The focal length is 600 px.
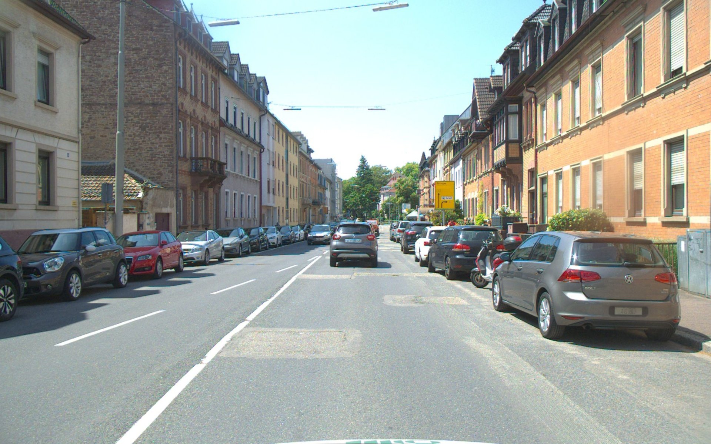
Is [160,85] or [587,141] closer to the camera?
[587,141]

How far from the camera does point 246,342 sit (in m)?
8.08

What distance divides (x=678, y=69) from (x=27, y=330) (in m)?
15.5

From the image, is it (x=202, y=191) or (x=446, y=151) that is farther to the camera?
(x=446, y=151)

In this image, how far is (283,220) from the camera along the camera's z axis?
6913 cm

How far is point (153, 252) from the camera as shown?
1798 centimetres

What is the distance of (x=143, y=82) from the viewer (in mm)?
32415

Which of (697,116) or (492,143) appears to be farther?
(492,143)

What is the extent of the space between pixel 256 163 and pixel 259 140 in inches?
98.0

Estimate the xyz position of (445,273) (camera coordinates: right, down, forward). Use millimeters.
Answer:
(2822, 1772, 19994)

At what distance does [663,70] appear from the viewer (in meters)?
15.5

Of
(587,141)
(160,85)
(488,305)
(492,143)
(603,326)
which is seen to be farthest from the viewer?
(492,143)

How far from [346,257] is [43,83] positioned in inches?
466

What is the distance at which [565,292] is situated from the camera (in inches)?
312

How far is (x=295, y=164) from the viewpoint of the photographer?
79441mm

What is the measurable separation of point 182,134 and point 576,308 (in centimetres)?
3014

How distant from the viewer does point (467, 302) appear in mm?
12496

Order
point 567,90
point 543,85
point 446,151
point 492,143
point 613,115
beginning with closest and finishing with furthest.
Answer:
1. point 613,115
2. point 567,90
3. point 543,85
4. point 492,143
5. point 446,151

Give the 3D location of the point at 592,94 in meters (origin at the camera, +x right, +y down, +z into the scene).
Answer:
(8.16, -4.16, 21.09)

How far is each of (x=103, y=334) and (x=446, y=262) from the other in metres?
9.91

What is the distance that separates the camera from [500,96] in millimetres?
39256

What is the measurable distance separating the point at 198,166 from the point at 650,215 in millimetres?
27207

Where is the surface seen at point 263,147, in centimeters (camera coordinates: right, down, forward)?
(-909, -625, 5560)
